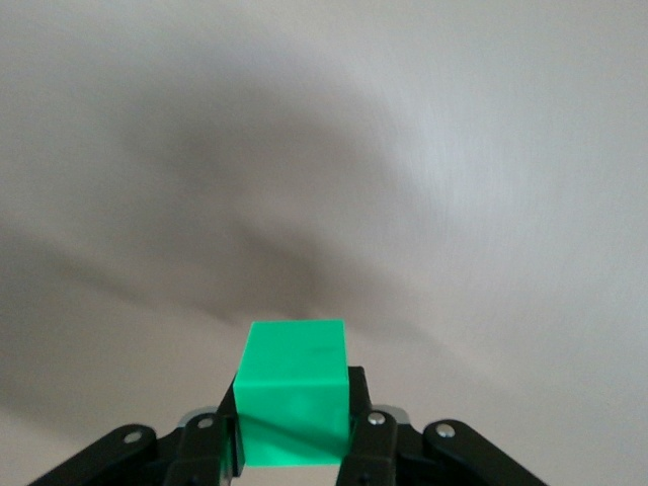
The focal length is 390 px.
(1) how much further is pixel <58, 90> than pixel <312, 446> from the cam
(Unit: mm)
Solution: About 67 mm.
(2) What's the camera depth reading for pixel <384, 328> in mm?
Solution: About 212 mm.
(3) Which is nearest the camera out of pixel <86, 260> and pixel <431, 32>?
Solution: Pixel <431, 32>.
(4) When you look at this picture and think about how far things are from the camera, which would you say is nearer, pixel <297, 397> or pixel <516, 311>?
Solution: Pixel <297, 397>.
